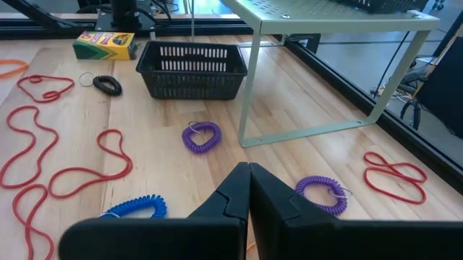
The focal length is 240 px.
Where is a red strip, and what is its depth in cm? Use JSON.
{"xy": [389, 170], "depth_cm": 29.0}
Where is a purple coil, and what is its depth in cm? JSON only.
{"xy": [201, 126], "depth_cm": 31.4}
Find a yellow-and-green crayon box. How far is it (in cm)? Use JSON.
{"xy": [98, 45], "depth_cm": 42.8}
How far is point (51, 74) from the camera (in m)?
0.386
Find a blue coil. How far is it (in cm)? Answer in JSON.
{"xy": [147, 201], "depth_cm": 22.1}
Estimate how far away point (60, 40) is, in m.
0.493
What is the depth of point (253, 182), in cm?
8.5
